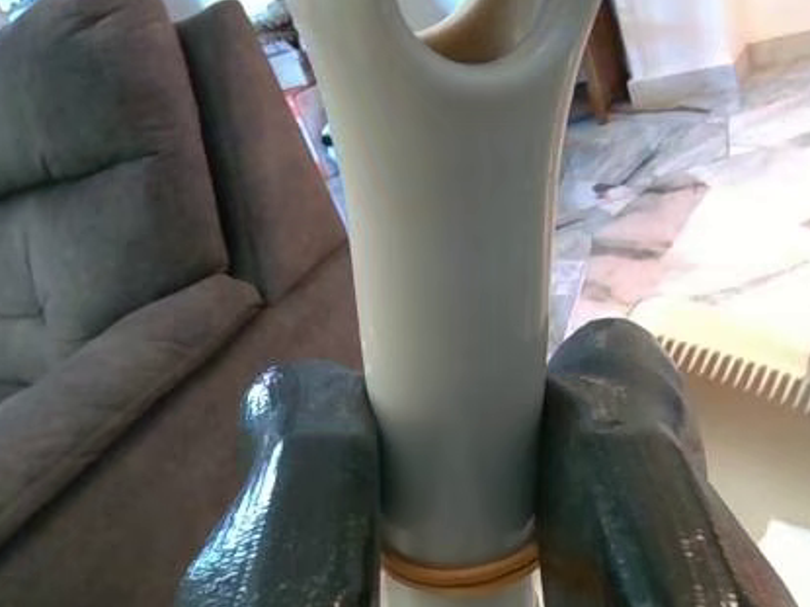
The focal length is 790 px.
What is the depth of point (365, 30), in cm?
6.4
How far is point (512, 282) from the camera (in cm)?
7.9
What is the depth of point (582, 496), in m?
0.076
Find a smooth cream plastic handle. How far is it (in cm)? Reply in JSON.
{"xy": [445, 114], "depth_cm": 6.6}
